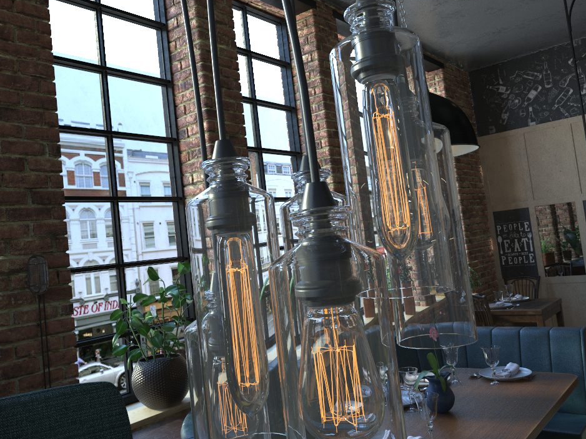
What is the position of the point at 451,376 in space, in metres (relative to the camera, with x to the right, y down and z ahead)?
(0.90, 0.90, 3.27)

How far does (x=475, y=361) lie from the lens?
12.2 ft

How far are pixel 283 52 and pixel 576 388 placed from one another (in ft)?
9.61

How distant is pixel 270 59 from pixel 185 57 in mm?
1011

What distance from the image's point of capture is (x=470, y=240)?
5964mm

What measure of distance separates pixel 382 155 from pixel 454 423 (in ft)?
7.60

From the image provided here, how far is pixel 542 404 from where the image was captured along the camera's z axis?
2.63 m

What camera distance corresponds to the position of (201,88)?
3.00 meters

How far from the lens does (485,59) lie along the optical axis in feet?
20.5

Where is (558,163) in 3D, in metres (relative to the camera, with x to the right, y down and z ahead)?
(2.81, -0.60, 6.09)

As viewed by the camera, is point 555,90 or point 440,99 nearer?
point 440,99

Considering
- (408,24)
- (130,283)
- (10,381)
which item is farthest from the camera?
(408,24)

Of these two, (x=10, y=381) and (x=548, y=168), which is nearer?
(x=10, y=381)

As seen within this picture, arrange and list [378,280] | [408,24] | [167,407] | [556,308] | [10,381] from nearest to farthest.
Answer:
[378,280] < [10,381] < [167,407] < [408,24] < [556,308]

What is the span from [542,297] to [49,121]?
5.60 m

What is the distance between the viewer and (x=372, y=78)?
44 cm

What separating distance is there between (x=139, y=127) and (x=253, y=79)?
1.10 m

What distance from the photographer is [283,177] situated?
3957mm

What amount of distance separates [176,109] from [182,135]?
6.3 inches

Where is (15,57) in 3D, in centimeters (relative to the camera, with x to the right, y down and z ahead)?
(-112, -65, 212)

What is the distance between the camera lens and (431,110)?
252cm

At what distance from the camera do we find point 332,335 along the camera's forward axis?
34 cm

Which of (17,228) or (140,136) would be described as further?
(140,136)
